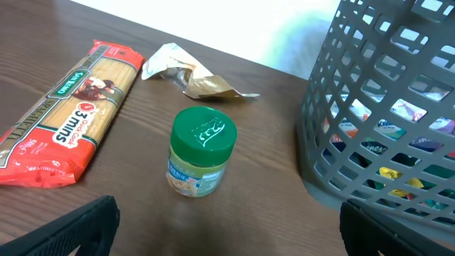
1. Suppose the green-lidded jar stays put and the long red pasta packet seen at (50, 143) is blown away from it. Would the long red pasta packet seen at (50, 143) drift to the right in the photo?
no
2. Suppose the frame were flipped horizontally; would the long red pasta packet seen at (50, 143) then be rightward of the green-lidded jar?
yes
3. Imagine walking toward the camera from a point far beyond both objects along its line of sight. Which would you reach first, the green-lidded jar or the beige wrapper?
the beige wrapper
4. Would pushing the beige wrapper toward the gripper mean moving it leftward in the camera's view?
no
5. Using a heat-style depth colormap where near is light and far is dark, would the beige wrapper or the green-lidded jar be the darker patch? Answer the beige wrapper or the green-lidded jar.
the beige wrapper
